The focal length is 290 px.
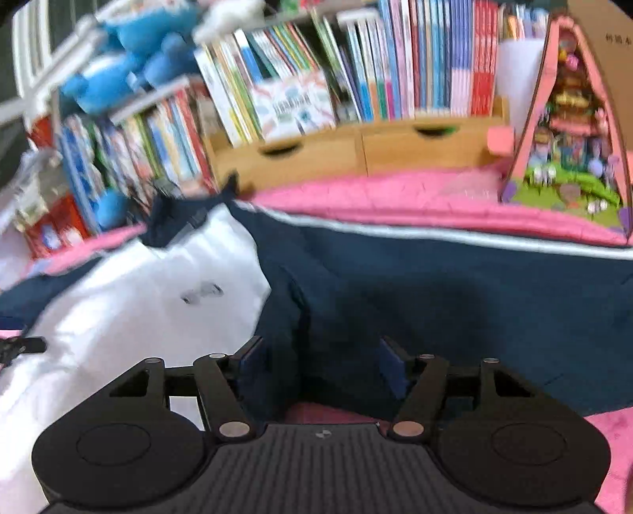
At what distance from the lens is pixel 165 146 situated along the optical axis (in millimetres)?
460

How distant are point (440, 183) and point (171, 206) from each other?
403mm

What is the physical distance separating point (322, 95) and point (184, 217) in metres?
0.269

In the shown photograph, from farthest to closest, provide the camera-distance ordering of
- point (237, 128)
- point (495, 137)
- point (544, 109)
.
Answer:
point (237, 128) > point (495, 137) > point (544, 109)

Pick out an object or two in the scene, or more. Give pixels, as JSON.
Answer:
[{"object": "pink toy house", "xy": [565, 131]}]

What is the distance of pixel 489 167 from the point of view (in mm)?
360

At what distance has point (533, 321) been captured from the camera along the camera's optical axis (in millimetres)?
161

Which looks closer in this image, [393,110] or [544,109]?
[544,109]

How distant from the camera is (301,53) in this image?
38.2 centimetres

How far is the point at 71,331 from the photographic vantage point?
9.33 inches

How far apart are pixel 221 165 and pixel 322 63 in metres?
0.235

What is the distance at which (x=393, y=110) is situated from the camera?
388 millimetres

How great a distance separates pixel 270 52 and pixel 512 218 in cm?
43.4

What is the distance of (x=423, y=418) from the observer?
0.199 feet

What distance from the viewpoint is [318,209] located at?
354 millimetres

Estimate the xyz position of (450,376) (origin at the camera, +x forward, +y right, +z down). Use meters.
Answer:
(0.082, 0.040, 0.032)

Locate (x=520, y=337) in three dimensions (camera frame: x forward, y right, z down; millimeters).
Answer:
(155, 126, 40)

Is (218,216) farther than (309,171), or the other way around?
(309,171)
